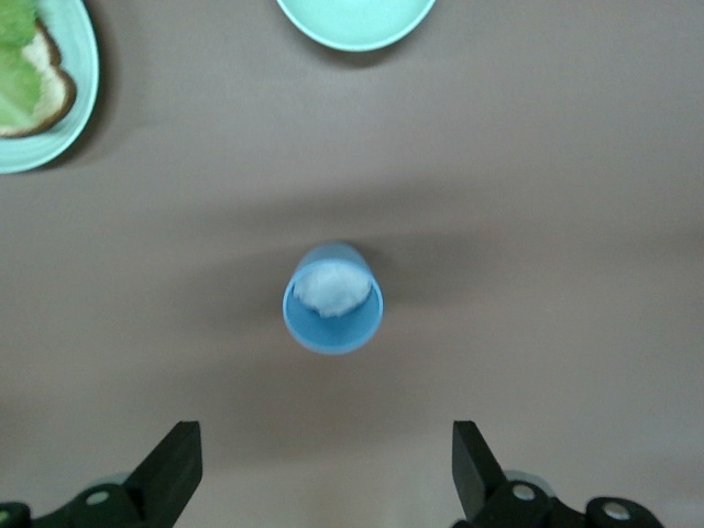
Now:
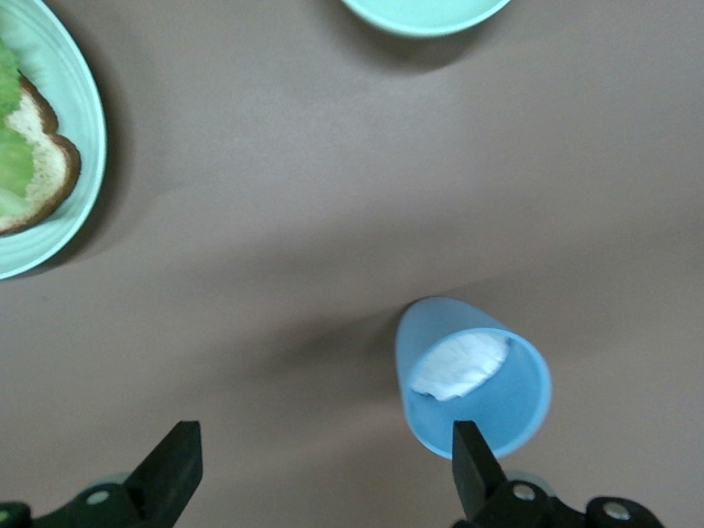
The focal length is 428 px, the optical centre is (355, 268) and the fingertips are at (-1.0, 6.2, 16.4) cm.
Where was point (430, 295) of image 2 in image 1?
[335, 242]
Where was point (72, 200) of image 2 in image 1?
[66, 121]
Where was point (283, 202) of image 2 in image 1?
[232, 151]
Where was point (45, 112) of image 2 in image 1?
[52, 49]
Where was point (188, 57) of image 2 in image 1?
[170, 24]
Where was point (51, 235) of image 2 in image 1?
[47, 145]
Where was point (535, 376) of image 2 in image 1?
[376, 309]
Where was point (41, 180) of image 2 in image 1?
[44, 102]
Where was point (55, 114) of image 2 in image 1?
[59, 52]
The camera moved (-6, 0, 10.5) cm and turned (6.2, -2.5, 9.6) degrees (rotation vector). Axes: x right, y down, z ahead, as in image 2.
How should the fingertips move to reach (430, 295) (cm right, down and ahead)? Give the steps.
Same point in image 1: (335, 242)
Lens distortion: small
Without the rotation = (335, 242) rotated by (-6.2, 2.5, -9.6) degrees = (353, 290)
Disparity in x = 353 - 430 = -77 px
Pixels from centre = 353 - 355 = -2 px
Depth = (focal length * move right - pixels from centre * move ahead) / disparity = (428 * (-6) - (-2) * 10.5) / (-77) = (-2568 - (-21)) / (-77) = -2547 / (-77) = 33.1 cm
Right of the camera = (x - centre x) * depth / focal length = (430 - 355) * 33.1 / 428 = 5.8 cm
Down from the camera = (y - centre y) * depth / focal length = (295 - 268) * 33.1 / 428 = 2.1 cm
Offset = (right, down, depth) - fingertips = (5.8, 2.1, 33.1) - (-1.0, 6.2, 16.4) = (6.8, -4.1, 16.7) cm
Between the fingers? no
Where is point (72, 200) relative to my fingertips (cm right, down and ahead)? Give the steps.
Same point in image 1: (66, 121)
Lens distortion: small, but the parallax is too slight for a reliable depth
Depth ≈ 28.4 cm
Right of the camera ≈ -19.0 cm
Down from the camera ≈ -4.6 cm
Offset = (right, down, depth) - fingertips = (-19.0, -4.6, 28.4) - (-1.0, 6.2, 16.4) = (-18.0, -10.8, 12.0) cm
Between the fingers? no
